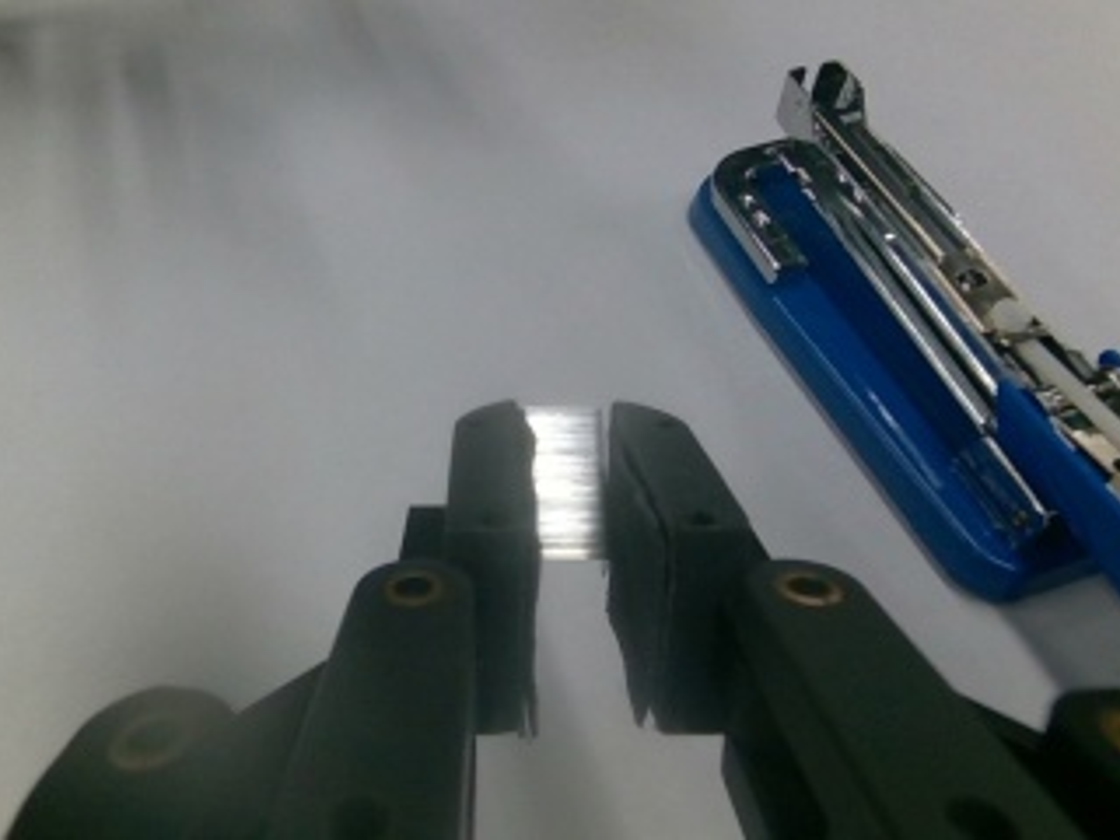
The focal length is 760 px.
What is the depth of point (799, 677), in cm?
5.8
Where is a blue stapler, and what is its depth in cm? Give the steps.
Location: (1051, 474)
Endpoints: (902, 512), (1068, 347)
Apparent size = √((1068 − 902)² + (512 − 347)²) = 234 px
Physical size ≈ 4.4 cm
Depth = focal length × physical size ÷ apparent size = 760 × 4.4 ÷ 234 = 14.3 cm
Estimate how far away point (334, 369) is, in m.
0.200
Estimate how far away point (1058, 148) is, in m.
0.228
